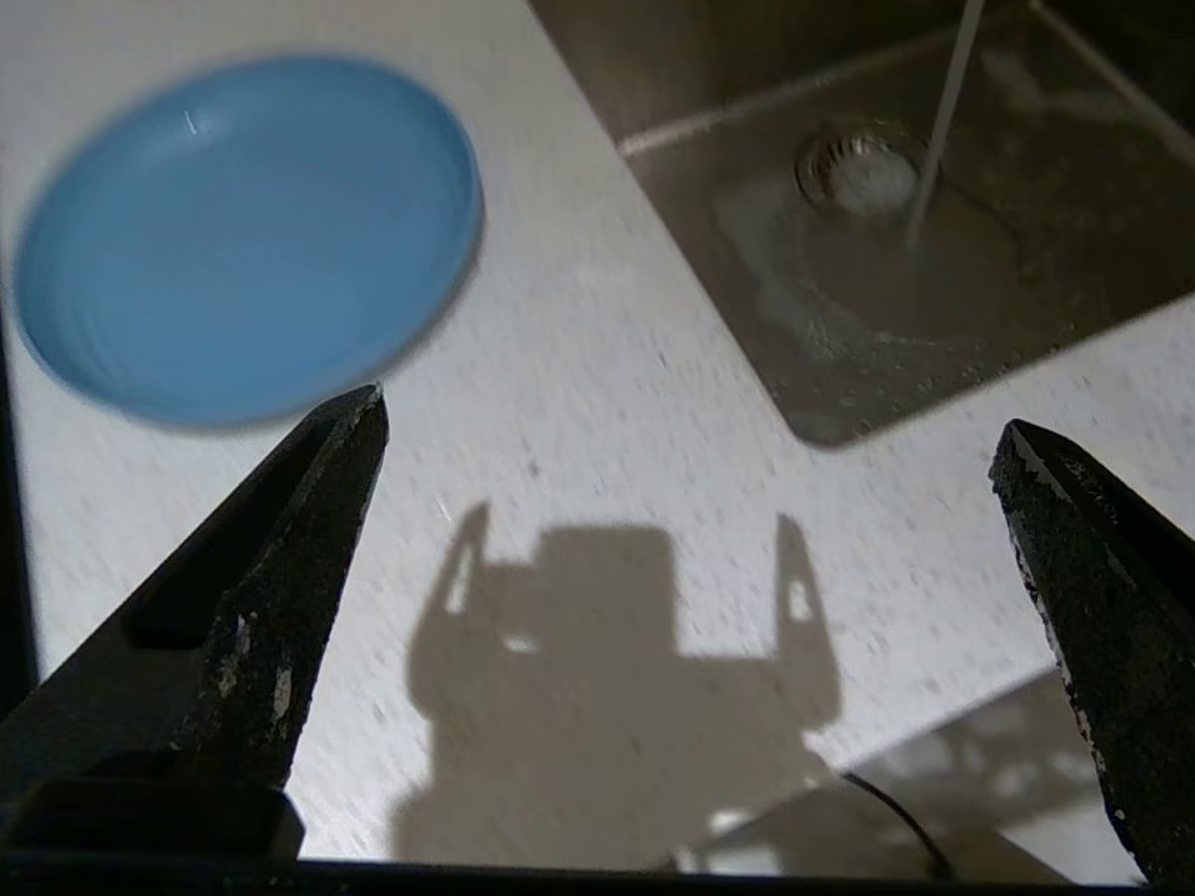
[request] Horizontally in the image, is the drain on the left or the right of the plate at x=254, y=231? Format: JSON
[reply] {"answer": "right"}
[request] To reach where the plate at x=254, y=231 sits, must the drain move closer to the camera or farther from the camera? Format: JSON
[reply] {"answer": "closer"}
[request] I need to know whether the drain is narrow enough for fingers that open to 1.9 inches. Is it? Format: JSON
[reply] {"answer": false}
